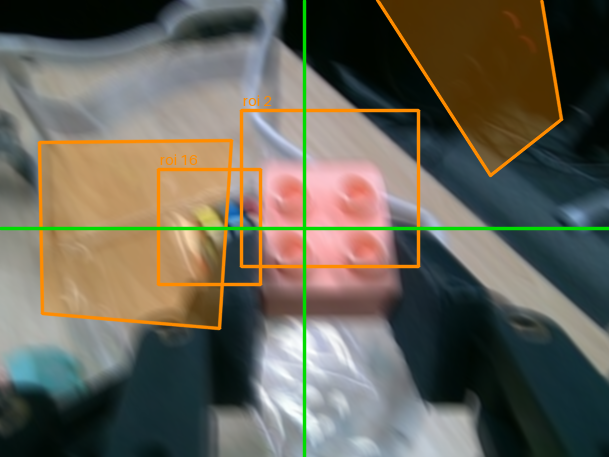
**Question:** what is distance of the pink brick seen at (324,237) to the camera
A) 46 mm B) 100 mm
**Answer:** B

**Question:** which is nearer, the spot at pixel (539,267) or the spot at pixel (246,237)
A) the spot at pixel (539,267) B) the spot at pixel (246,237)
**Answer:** B

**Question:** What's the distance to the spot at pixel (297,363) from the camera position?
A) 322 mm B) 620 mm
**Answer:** A

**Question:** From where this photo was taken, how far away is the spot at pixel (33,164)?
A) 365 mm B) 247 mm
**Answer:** A

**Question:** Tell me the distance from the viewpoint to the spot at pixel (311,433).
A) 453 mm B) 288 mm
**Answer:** B

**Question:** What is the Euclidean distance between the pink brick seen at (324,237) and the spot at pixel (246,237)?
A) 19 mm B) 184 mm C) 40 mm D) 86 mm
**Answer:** A

